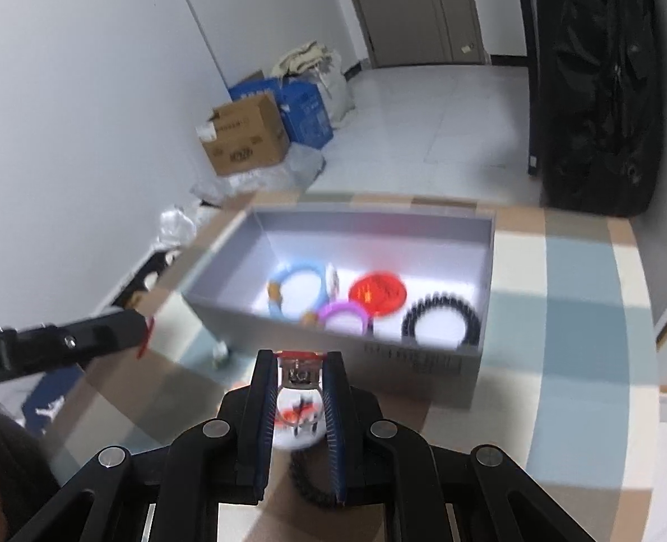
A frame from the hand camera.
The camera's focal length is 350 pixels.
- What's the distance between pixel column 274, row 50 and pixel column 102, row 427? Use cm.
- Estimated: 173.1 centimeters.
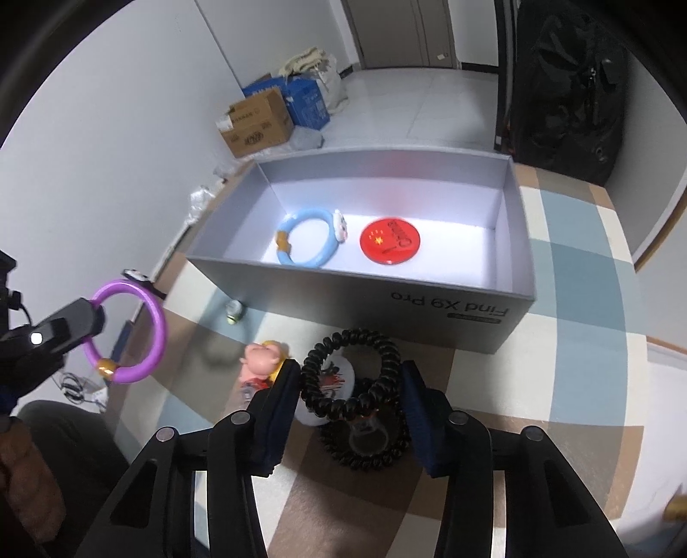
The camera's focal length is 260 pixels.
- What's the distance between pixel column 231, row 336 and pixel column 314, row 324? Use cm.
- Estimated: 6.6 centimeters.
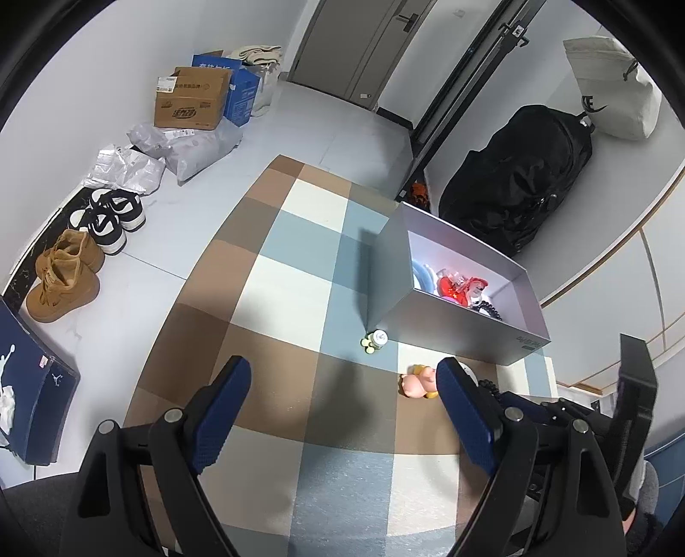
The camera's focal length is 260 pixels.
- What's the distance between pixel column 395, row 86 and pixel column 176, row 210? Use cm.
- Estimated: 209.7 centimeters.
